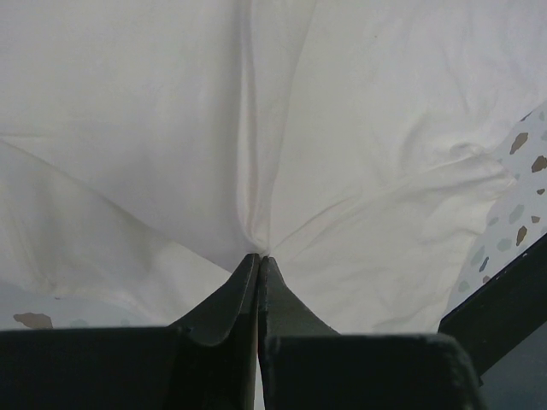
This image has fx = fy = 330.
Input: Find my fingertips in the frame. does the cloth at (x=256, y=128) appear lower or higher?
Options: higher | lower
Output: higher
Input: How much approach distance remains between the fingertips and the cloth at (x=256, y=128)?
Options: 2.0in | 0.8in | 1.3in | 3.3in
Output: 3.3in
